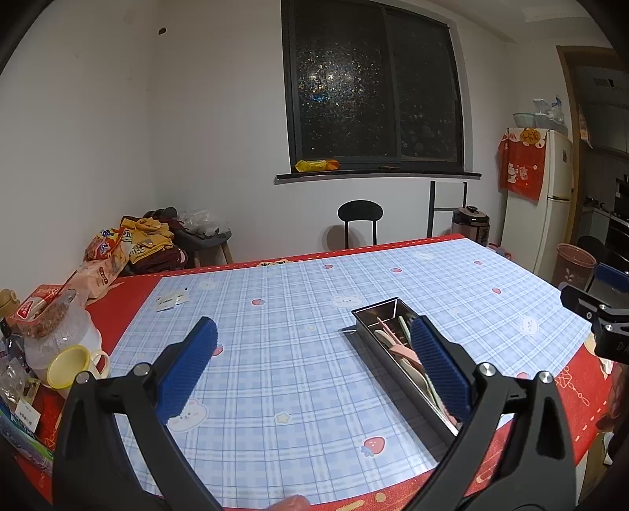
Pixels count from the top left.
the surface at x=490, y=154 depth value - 1.5m
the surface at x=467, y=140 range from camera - 1.5m
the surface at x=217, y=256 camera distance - 1.3m
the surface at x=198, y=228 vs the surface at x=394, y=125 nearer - The surface at x=198, y=228
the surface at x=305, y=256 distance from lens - 0.7m
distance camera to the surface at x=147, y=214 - 1.0m
